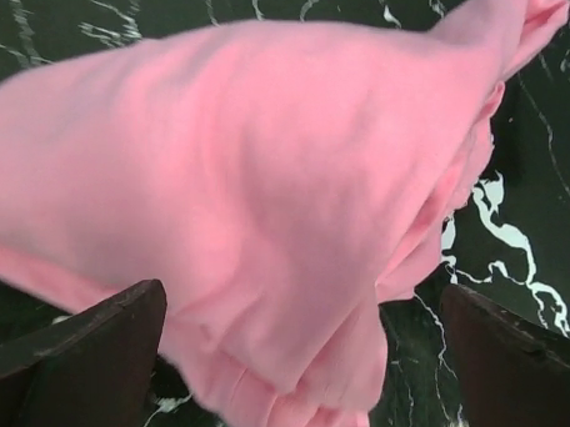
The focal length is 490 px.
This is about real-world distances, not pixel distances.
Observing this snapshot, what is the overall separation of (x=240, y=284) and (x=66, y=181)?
7.1 centimetres

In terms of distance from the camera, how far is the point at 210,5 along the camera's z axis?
263 millimetres

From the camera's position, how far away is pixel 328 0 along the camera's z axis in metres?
0.280

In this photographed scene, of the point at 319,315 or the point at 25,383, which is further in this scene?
the point at 319,315

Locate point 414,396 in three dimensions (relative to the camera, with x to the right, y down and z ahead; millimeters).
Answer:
(65, 92, 237)

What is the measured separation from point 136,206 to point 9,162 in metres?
0.047

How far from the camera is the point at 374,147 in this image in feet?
0.600

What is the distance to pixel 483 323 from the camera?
11.1 centimetres

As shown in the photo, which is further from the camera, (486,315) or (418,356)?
(418,356)

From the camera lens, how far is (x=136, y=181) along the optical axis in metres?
0.180

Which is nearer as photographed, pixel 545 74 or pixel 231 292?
pixel 231 292

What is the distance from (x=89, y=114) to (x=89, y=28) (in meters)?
0.079

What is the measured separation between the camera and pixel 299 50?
0.644 ft

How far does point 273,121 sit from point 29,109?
9.8cm

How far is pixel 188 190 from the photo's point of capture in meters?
0.183

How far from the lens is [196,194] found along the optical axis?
0.600 feet

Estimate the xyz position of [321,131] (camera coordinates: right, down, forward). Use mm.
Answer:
(14, -31, 185)

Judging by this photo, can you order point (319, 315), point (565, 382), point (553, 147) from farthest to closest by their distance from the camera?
point (553, 147)
point (319, 315)
point (565, 382)

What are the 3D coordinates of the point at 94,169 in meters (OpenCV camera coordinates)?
(-0.068, -0.016, 0.177)

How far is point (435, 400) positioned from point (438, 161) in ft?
0.422

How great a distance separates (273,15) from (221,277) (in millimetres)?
158

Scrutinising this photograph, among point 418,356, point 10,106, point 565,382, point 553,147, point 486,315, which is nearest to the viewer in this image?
point 565,382

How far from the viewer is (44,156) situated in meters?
0.178
